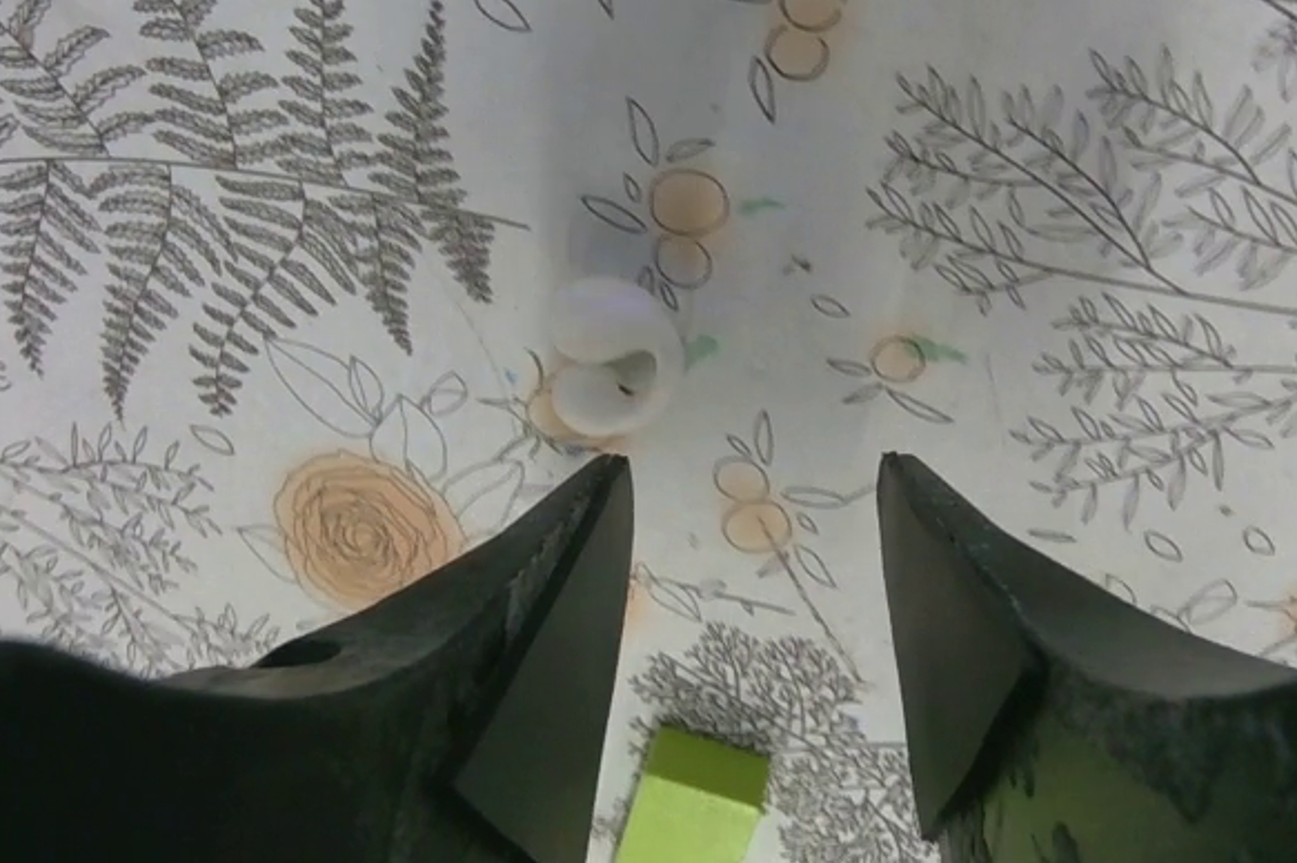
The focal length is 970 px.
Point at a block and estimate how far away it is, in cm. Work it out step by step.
Pixel: (692, 817)
Edge pixels: (634, 802), (751, 837)
Size in pixels = √((751 − 634)² + (837 − 802)²) = 122 px
Physical size ≈ 2.4 cm
Depth = focal length × physical size ÷ size in pixels = 970 × 2.4 ÷ 122 = 19.1 cm
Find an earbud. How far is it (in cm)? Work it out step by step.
Pixel: (615, 336)
Edge pixels: (567, 358), (685, 355)
Size in pixels = √((685 − 567)² + (358 − 355)²) = 118 px
Physical size ≈ 2.1 cm
Depth = focal length × physical size ÷ size in pixels = 970 × 2.1 ÷ 118 = 17.3 cm
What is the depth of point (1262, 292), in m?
0.15
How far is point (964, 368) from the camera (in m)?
0.16
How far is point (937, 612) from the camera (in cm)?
10.3
